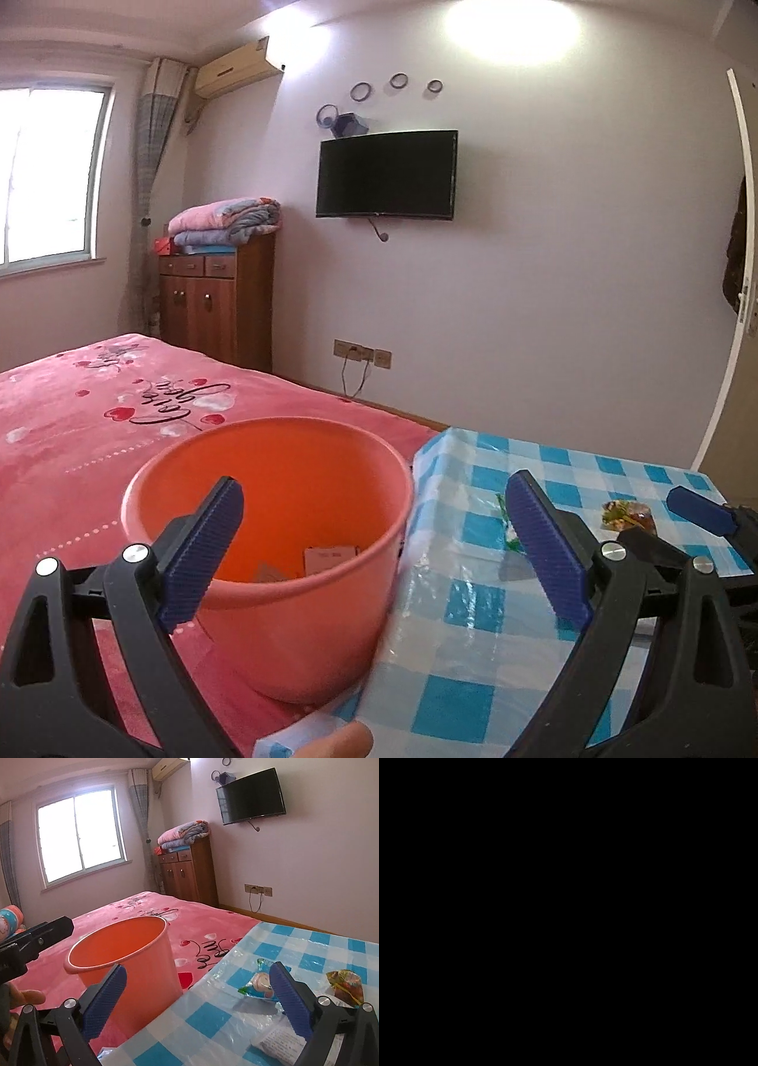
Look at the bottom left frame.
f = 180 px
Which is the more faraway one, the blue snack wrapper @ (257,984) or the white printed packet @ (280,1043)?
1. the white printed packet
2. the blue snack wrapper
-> 2.
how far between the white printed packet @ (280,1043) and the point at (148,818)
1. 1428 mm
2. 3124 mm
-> 2.
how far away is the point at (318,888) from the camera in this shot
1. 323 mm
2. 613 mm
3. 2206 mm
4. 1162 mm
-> 4.
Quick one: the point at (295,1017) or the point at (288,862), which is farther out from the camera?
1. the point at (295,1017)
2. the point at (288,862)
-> 2.
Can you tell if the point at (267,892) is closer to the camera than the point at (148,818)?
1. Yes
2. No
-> 1.
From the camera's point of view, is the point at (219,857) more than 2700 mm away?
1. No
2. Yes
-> 1.
